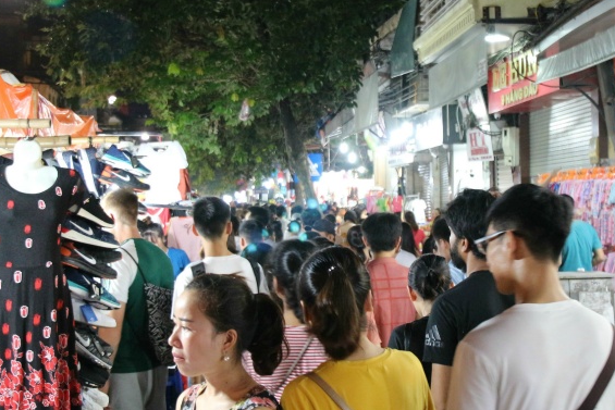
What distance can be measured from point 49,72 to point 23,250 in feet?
48.1

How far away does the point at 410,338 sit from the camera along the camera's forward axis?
4262mm

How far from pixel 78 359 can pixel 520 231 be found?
9.40 feet

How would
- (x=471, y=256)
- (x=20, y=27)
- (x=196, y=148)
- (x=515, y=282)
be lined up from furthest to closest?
1. (x=20, y=27)
2. (x=196, y=148)
3. (x=471, y=256)
4. (x=515, y=282)

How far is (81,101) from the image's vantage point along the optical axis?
21.8 m

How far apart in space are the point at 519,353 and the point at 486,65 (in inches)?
360

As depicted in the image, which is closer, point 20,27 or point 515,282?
point 515,282

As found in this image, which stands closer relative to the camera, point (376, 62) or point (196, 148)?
point (376, 62)

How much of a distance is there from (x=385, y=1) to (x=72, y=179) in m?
13.8

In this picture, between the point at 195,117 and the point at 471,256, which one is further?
the point at 195,117

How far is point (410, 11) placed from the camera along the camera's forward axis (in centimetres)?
1554

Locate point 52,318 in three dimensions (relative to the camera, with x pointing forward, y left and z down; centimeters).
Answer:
(398, 130, 58)

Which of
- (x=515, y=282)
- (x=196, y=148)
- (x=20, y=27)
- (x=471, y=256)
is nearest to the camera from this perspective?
(x=515, y=282)

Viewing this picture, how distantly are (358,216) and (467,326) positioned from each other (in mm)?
9633

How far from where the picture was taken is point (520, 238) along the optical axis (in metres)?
2.61

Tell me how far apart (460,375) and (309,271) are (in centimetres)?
73

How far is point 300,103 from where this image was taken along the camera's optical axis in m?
19.7

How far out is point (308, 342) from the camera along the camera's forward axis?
143 inches

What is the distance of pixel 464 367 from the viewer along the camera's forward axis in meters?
2.45

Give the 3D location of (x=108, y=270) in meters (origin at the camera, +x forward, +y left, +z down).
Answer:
(4.41, 1.12, 0.37)

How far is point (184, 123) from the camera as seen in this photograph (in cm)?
2009

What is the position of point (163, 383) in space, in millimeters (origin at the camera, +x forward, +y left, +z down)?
(5576, 1025, 1274)

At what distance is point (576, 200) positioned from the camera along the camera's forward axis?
8969 mm
